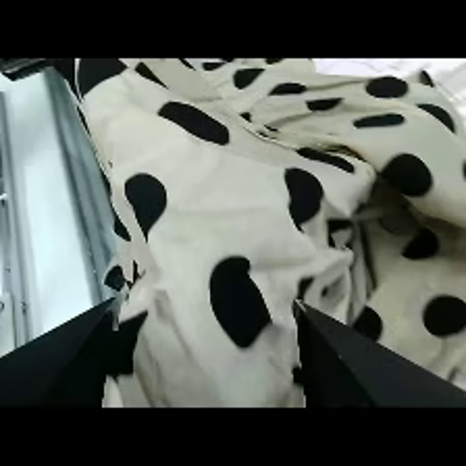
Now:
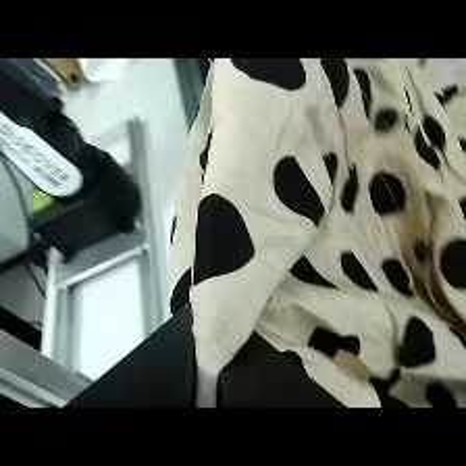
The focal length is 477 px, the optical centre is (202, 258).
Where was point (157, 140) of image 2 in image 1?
[15, 101]
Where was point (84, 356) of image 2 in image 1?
out of view
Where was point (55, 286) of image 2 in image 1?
out of view
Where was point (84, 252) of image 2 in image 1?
out of view
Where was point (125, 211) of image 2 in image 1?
out of view
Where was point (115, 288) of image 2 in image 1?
out of view
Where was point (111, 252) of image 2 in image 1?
out of view
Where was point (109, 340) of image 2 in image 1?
out of view
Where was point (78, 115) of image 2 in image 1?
out of view
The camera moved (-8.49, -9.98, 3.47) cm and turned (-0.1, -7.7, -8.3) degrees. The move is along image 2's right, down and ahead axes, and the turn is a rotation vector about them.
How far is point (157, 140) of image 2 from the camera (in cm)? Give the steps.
Match in image 1: (15, 101)
Lens distortion: small
Corrected for the turn = (15, 101) rotated by (0.1, 7.7, 8.3) degrees = (109, 86)
Parallax in y = 86 − 140 = -54 px
Pixels from centre = 86 − 258 = -172 px
Depth = (focal length × move down − pixels from centre × move ahead) / parallax = (477 × (-9.98) − (-172) × 3.47) / (-54) = (-4760.46 − (-596.84)) / (-54) = -4163.62 / (-54) = 77.1 cm
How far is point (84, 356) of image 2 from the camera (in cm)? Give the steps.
Match in image 1: out of view, so can't triangulate
Estimated depth ≈ 58.1 cm
